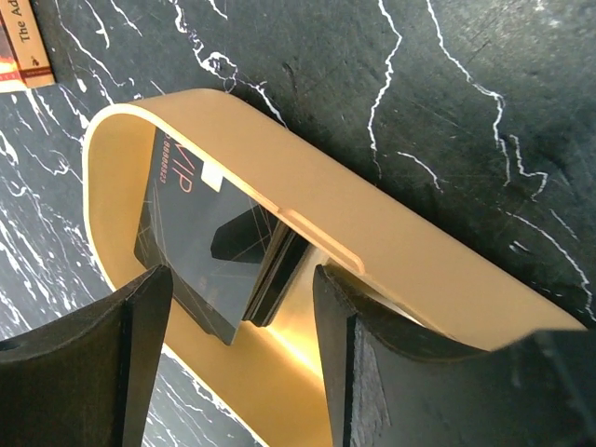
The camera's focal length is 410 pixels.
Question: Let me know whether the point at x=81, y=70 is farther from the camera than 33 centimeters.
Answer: no

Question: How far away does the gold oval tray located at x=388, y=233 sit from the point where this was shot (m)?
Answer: 0.108 meters

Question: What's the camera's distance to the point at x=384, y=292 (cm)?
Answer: 9.3 centimeters

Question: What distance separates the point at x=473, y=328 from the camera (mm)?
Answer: 94 millimeters

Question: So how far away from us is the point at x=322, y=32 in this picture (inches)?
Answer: 4.8 inches

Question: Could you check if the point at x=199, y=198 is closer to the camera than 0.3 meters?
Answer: yes

